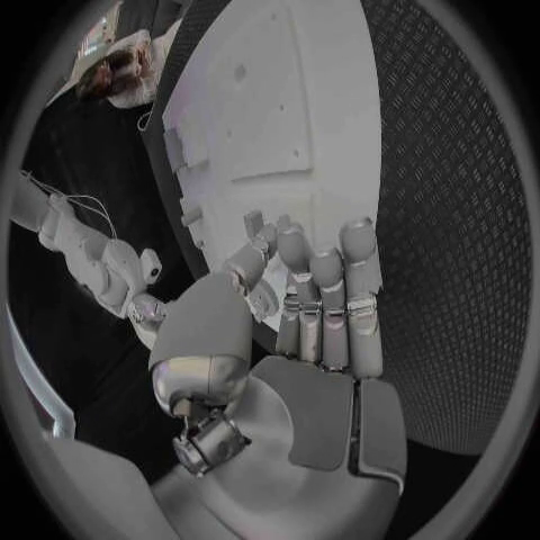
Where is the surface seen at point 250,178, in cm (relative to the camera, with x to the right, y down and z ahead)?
(-2.4, -7.9, 15.0)

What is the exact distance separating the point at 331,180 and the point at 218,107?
135mm

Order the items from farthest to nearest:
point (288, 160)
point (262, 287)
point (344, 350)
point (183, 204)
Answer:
point (183, 204)
point (262, 287)
point (288, 160)
point (344, 350)

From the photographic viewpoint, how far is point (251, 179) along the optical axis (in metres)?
0.150

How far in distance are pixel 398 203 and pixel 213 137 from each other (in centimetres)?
20.2

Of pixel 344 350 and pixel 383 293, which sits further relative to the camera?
pixel 383 293

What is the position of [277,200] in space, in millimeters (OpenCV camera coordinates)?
(4, -50, 132)

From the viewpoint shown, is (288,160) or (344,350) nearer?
(344,350)

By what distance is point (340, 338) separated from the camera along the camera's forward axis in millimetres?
78

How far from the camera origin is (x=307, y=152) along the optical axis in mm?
95

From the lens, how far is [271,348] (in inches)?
14.33

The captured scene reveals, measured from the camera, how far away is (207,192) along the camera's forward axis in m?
0.216

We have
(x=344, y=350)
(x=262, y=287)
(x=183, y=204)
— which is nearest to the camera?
(x=344, y=350)

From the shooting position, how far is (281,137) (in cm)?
10.1

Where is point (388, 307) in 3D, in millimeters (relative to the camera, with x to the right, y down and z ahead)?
(108, 29, 115)

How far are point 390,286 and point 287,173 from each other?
0.120m

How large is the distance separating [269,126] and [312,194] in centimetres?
5.8

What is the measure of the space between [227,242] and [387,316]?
228mm

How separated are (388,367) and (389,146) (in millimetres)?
188

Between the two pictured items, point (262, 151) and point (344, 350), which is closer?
point (344, 350)

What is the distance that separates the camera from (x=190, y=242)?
17.39 inches

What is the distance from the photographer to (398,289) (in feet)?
0.334

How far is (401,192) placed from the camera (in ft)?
0.246
